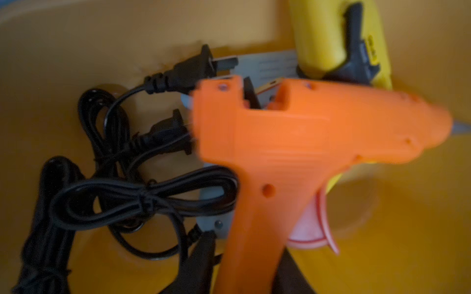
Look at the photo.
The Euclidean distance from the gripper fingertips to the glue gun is 3 inches.
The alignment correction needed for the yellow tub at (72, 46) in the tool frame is 4 inches left and 4 inches up.
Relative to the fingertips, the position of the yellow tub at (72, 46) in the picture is higher.
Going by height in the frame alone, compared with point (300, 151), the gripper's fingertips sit lower.
